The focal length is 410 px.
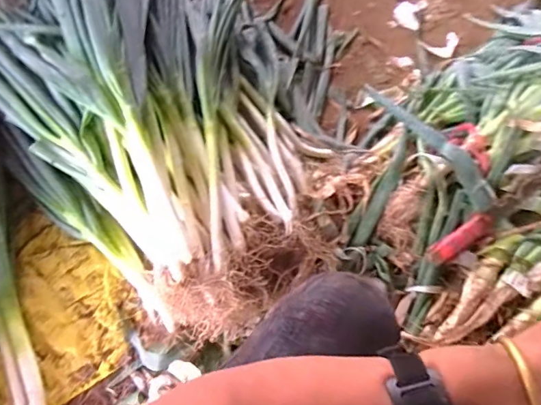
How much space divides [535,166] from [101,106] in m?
0.83

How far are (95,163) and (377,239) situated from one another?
1.939 feet

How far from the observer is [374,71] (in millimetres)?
1110

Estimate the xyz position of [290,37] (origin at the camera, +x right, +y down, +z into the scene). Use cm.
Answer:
(5.3, -45.6, 114.0)

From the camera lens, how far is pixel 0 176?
94.5cm

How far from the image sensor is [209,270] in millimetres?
727

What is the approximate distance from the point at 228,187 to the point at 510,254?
1.797 ft

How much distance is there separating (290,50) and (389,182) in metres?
0.50

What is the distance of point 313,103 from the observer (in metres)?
1.05

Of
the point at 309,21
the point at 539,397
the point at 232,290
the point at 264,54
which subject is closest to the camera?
the point at 539,397

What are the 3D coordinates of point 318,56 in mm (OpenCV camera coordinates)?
(126, -392, 1111)

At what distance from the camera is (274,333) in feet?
1.31

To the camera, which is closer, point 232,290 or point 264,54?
point 232,290

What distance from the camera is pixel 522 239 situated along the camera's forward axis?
0.78 metres

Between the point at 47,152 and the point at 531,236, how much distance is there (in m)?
0.96

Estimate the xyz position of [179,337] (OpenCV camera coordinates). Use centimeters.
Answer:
(-17.0, 25.2, 75.1)

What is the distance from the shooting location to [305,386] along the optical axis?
0.27m

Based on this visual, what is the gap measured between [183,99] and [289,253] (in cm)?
38.8

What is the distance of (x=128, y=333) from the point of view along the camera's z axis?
2.734 feet

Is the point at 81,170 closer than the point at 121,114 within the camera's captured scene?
No

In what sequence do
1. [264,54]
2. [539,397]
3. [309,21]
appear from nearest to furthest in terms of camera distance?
[539,397] → [264,54] → [309,21]

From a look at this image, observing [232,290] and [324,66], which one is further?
[324,66]

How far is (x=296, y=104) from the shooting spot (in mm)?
1024
